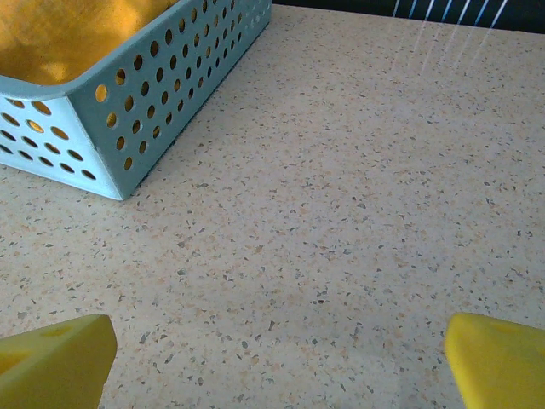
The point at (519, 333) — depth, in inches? 3.0
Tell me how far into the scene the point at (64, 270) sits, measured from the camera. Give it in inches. 6.9
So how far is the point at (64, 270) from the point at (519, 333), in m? 0.196
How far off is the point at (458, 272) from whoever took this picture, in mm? 181
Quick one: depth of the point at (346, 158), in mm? 232
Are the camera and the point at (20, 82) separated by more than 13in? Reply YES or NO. NO
